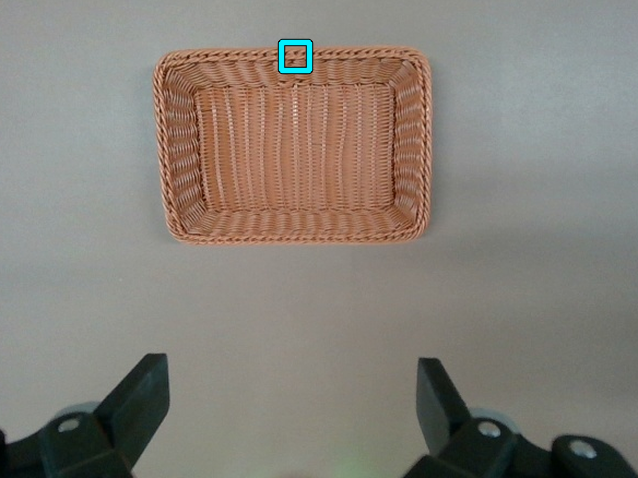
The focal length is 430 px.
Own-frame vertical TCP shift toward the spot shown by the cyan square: Up
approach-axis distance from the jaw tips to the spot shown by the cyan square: 37.5 cm
